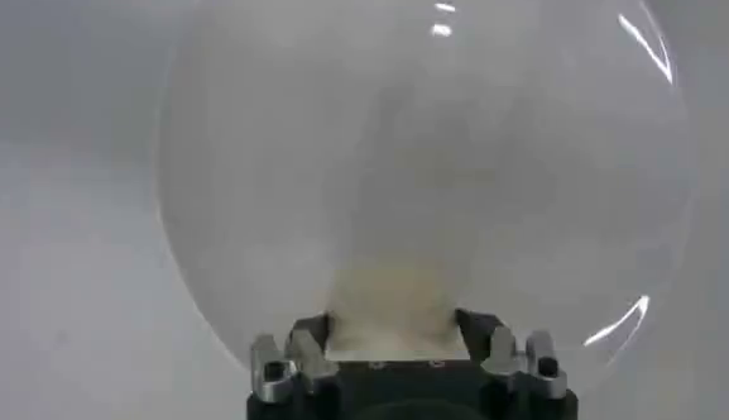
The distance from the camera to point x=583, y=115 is 0.252 metres.
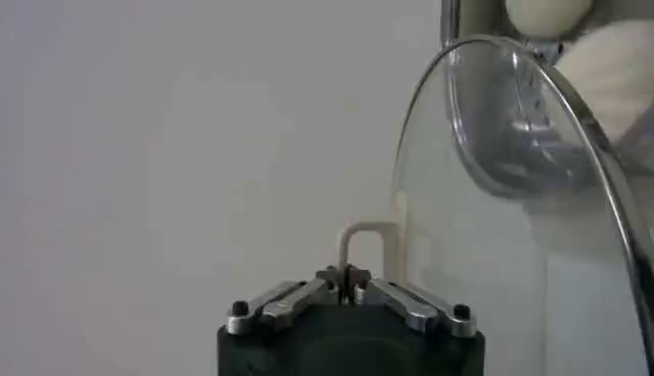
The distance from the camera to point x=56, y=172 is 0.534 metres.
